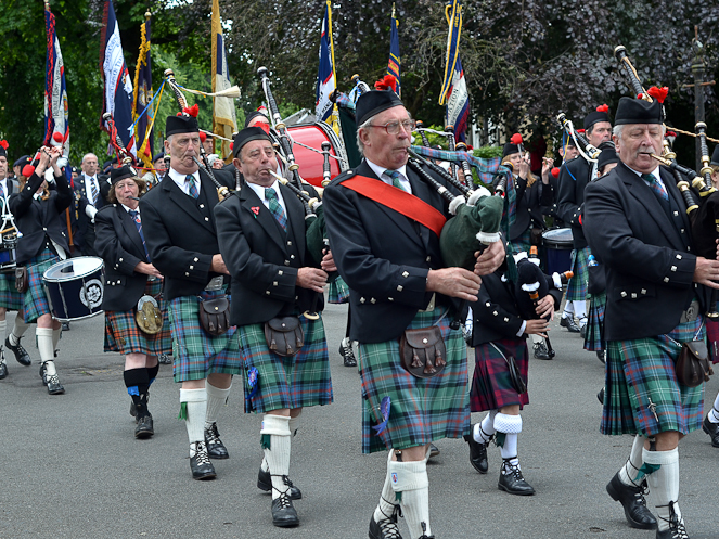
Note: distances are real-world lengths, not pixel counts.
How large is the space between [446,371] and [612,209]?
1.01 metres

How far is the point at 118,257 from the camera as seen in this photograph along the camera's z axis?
43.9 feet

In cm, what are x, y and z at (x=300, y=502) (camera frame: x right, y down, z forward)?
(-29, 114, 998)

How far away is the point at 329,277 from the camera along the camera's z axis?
9.79 metres

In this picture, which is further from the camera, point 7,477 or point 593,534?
point 7,477

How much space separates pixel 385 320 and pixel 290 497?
6.73ft

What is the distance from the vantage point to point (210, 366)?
11.4m

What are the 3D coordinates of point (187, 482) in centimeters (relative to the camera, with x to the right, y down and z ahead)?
(-92, 113, 1080)

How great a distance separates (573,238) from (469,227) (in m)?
11.3

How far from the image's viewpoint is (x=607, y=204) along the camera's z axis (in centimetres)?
826

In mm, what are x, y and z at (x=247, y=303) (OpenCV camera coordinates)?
(-530, 160, 9649)

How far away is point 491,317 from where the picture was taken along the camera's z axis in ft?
33.3

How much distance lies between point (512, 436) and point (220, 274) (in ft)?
6.72

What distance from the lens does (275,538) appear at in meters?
8.80

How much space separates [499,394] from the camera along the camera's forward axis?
1019 cm

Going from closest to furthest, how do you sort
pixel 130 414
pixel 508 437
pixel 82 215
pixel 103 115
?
1. pixel 508 437
2. pixel 130 414
3. pixel 103 115
4. pixel 82 215

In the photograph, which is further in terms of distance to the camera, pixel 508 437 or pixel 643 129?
pixel 508 437

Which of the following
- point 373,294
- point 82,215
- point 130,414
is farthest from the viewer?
point 82,215

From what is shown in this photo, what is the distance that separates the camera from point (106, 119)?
18314mm

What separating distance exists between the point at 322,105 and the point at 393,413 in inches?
468

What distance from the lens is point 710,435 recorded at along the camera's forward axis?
11819mm

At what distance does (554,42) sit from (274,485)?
26417 millimetres

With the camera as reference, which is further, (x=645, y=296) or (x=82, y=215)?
(x=82, y=215)
